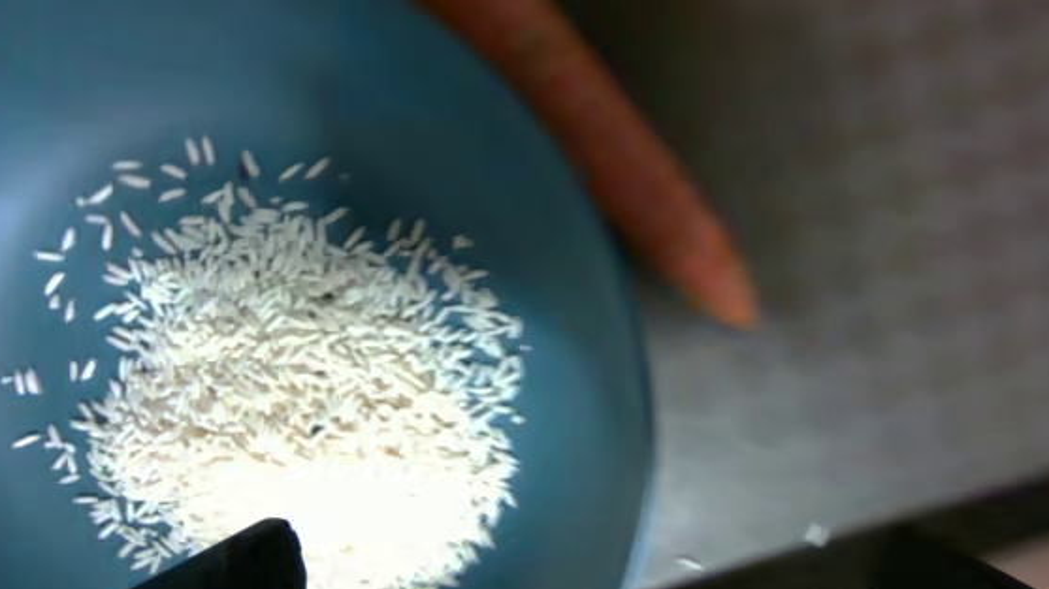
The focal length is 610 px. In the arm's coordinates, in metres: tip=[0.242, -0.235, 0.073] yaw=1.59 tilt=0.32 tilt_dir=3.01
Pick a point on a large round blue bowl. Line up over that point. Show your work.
Large round blue bowl: pixel (449, 113)
Where the gripper would land: (568, 436)
Error right in the picture ≈ -0.028 m
Error up in the picture ≈ 0.078 m
Picture right, in the arm's axes = (cos(yaw), sin(yaw)) = (cos(1.59), sin(1.59)) = (-0.019, 1.000)
Picture up, in the arm's axes = (-sin(yaw), cos(yaw)) = (-1.000, -0.019)
Move = error right * picture right + error up * picture up = -0.028 * (-0.019, 1.000) + 0.078 * (-1.000, -0.019) = (-0.077, -0.029) m
Target = tip + move = (0.242, -0.235) + (-0.077, -0.029) = (0.165, -0.264) m
Distance to move = sqrt((-0.077)^2 + (-0.029)^2) = 0.082 m
Lined up before the move (within 0.02 m)? 0.082 >= 0.02, so no
